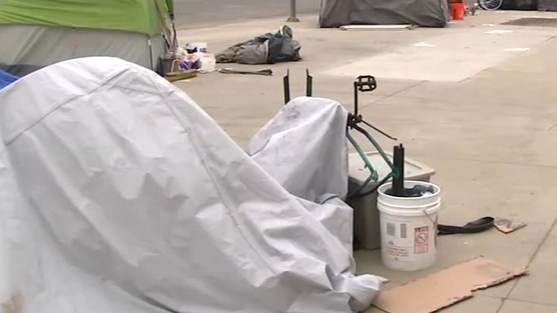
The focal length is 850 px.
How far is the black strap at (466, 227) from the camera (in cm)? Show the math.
Edge pixels: (437, 232), (495, 222)
Actual size ≈ 37.1 cm
Apparent size = √((495 − 437)² + (232 − 222)²) = 59 px
Depth = focal length × actual size ÷ apparent size = 850 × 37.1 ÷ 59 = 534.5 cm
